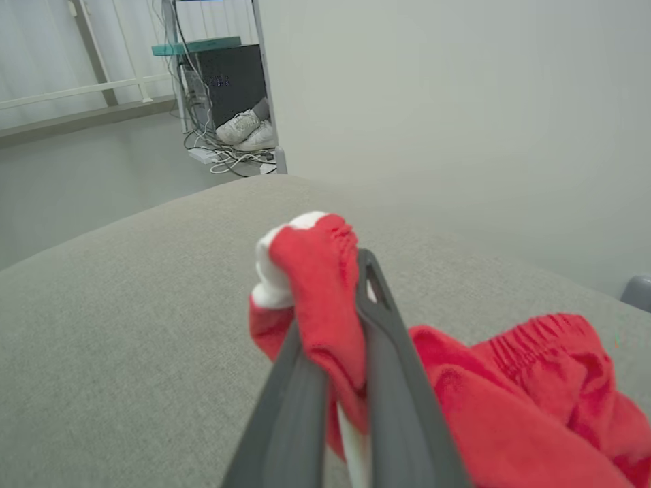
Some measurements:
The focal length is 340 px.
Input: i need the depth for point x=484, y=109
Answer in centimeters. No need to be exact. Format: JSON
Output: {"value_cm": 56}
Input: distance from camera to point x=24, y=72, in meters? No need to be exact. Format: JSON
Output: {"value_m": 2.13}
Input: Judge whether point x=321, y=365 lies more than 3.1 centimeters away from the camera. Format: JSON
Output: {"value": true}
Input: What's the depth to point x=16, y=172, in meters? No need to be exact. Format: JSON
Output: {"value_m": 2.08}
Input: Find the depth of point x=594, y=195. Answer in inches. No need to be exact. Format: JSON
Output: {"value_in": 19}
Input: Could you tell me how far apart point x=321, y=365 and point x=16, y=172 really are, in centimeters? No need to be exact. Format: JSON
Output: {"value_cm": 278}
